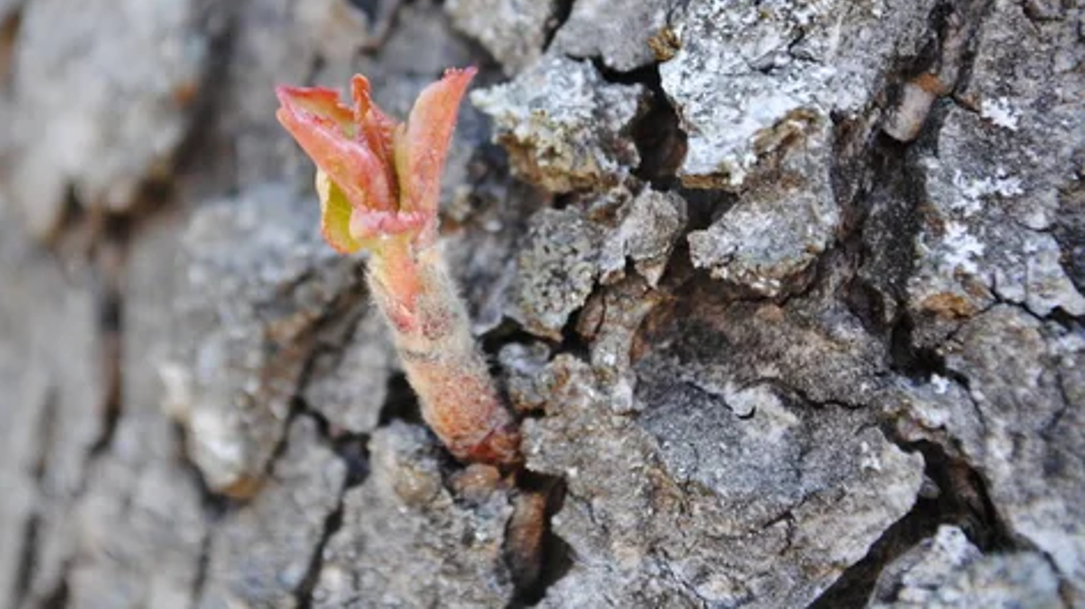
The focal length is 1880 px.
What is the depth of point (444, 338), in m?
0.128
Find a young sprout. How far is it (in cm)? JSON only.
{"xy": [405, 244], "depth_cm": 12.2}
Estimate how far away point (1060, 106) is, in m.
0.123
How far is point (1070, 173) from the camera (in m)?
0.122
